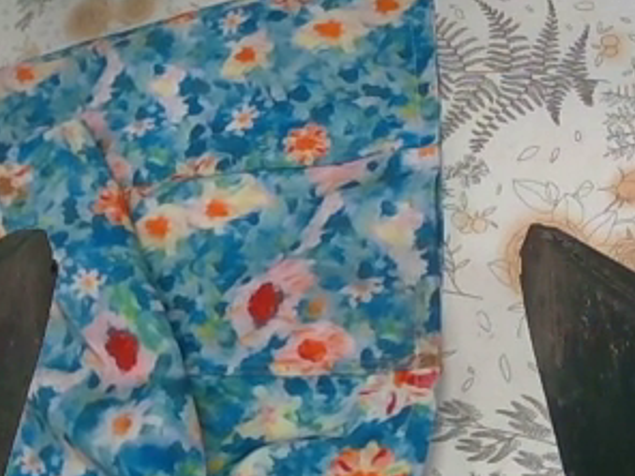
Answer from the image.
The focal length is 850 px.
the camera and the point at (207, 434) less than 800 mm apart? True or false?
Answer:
True
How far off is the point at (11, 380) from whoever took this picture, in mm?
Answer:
129 mm
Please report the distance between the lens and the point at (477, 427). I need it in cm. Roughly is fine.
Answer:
41 cm
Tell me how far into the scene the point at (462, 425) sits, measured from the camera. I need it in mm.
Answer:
411 mm
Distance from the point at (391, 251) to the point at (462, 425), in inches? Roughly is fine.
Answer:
4 in
